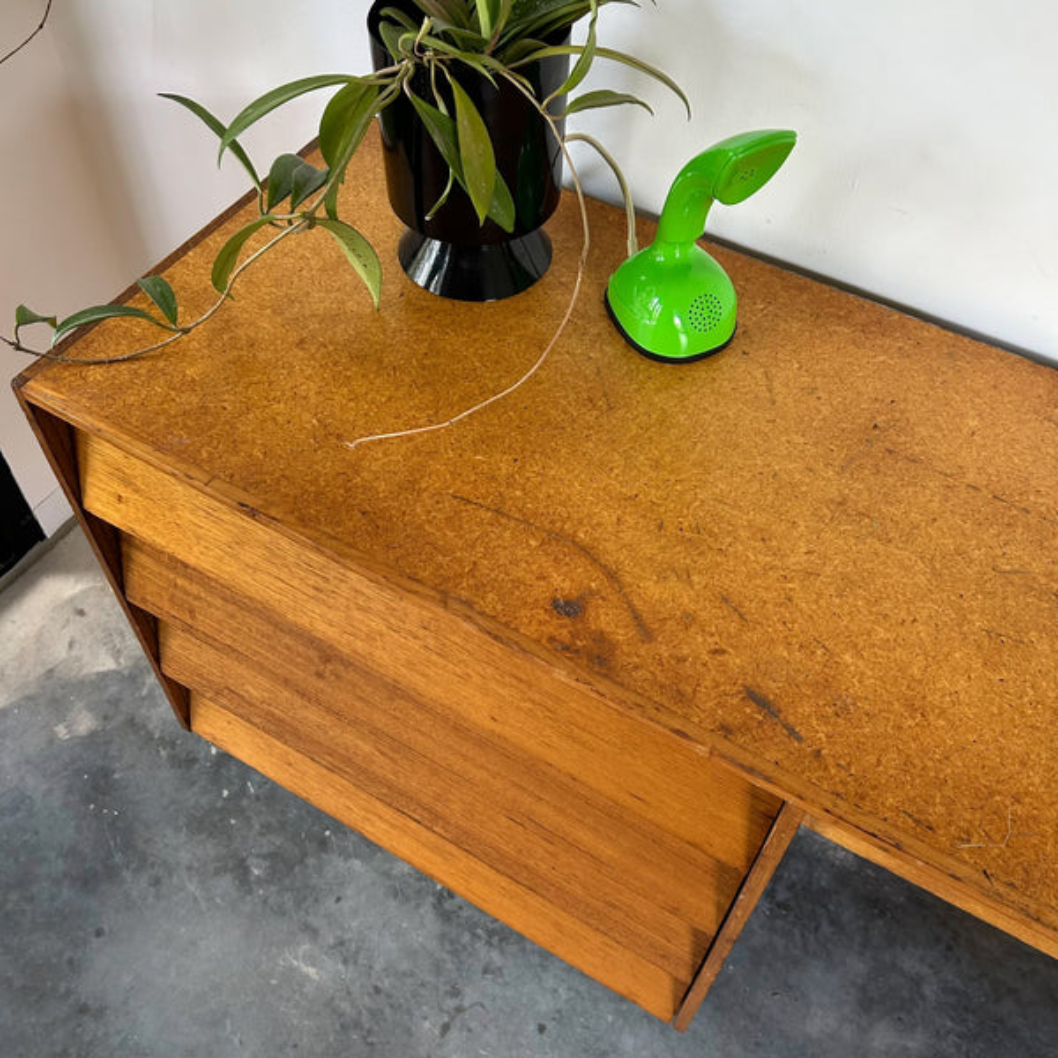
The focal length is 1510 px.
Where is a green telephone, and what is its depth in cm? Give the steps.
Pixel: (676, 261)
Edges: (644, 355), (750, 133)
Apparent size = sqrt((750 - 644)^2 + (355 - 133)^2) = 246 px
Actual size ≈ 19.0 cm
Distance = focal length * actual size / apparent size = 1510 * 19.0 / 246 = 116.6 cm
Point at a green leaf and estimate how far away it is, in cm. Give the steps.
Pixel: (612, 59)
Edges: (512, 62), (690, 101)
Apparent size = sqrt((690 - 512)^2 + (101 - 62)^2) = 182 px
Actual size ≈ 13.5 cm
Distance = focal length * actual size / apparent size = 1510 * 13.5 / 182 = 112.0 cm
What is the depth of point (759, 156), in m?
1.091
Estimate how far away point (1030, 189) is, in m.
1.159
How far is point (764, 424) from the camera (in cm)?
115.5
